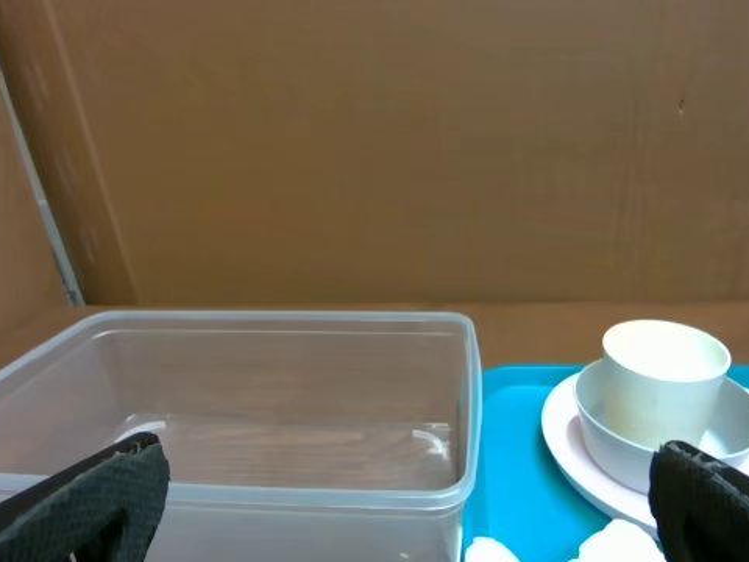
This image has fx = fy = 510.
Say left or right: where is the gripper relative to the small cup in the picture?
Answer:
left
The white bowl at x=738, y=423 right of hand? Reply YES or NO.
Answer:
YES
